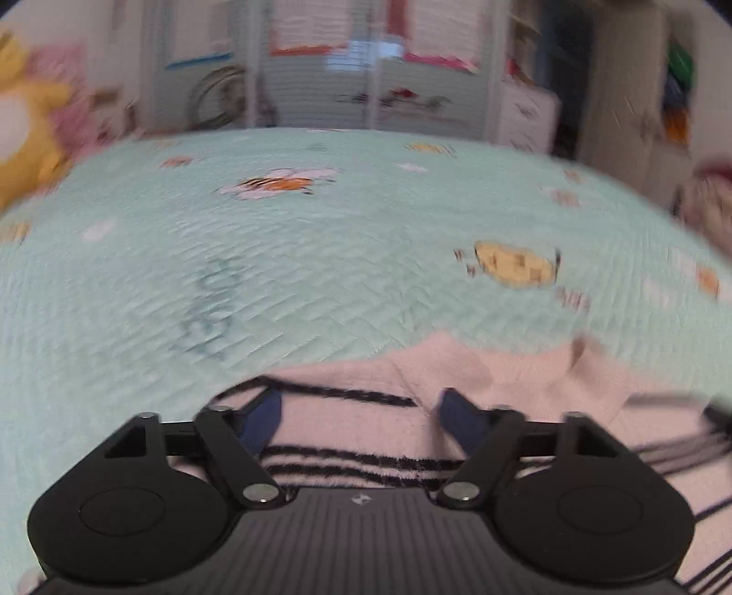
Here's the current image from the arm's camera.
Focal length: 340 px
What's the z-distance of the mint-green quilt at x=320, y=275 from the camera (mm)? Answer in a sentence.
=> In camera coordinates, the mint-green quilt at x=320, y=275 has a depth of 273 mm.
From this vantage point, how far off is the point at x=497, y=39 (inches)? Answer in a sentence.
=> The point at x=497, y=39 lies at roughly 52.3 in from the camera.
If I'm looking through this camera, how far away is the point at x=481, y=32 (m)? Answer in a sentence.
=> The depth of the point at x=481, y=32 is 1.313 m.
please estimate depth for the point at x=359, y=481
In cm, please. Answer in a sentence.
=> The distance from the camera to the point at x=359, y=481 is 12.9 cm.
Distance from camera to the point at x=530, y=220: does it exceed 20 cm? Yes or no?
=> yes
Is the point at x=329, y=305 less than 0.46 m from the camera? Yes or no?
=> yes
